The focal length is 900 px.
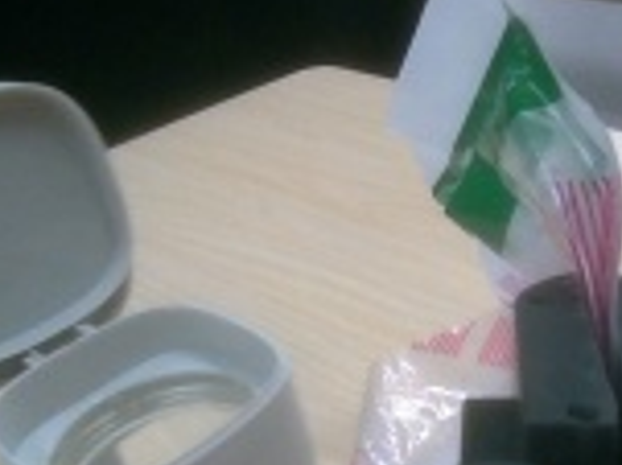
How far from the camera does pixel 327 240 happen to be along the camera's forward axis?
531 mm

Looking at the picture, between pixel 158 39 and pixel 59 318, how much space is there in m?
0.977

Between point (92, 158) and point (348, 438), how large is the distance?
15.8cm

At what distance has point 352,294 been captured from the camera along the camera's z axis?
47.6 centimetres

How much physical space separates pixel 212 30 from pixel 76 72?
0.209 m

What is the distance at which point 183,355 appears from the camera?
0.982 feet

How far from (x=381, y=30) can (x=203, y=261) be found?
3.469ft

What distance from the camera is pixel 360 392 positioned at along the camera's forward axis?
0.404 metres

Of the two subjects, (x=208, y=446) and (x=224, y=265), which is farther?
(x=224, y=265)

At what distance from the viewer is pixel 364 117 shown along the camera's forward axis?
685mm

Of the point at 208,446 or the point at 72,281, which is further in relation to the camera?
the point at 72,281

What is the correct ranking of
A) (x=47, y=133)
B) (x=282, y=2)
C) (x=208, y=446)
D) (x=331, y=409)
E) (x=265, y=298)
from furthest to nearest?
(x=282, y=2) > (x=265, y=298) > (x=331, y=409) > (x=47, y=133) > (x=208, y=446)

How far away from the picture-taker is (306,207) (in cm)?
57.3

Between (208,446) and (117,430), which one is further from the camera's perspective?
(117,430)

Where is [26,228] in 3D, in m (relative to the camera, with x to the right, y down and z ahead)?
(-0.081, -0.001, 0.289)

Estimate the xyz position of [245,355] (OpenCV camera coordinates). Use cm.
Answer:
(-1.8, 3.8, 28.0)

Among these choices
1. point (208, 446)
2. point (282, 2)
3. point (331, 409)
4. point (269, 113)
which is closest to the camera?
point (208, 446)

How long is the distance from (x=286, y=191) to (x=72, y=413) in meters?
0.325

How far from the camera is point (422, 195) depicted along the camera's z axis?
56.0cm

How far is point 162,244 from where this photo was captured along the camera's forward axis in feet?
1.852

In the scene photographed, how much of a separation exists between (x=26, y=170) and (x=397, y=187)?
12.58 inches

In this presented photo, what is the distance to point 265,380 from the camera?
270mm

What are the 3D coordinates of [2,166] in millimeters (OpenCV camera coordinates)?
(-85, -18, 279)
